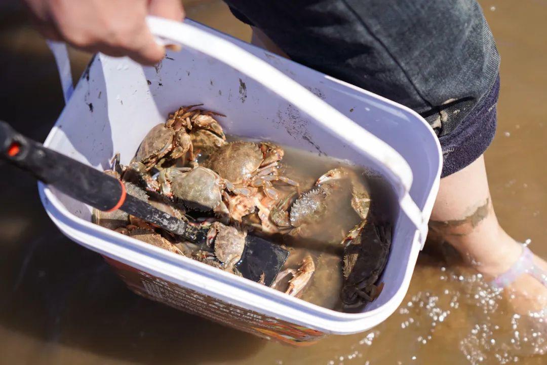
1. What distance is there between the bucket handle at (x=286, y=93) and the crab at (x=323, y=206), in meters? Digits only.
0.220
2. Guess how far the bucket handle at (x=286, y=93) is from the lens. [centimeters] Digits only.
47.1
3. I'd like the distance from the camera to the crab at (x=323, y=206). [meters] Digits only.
0.670
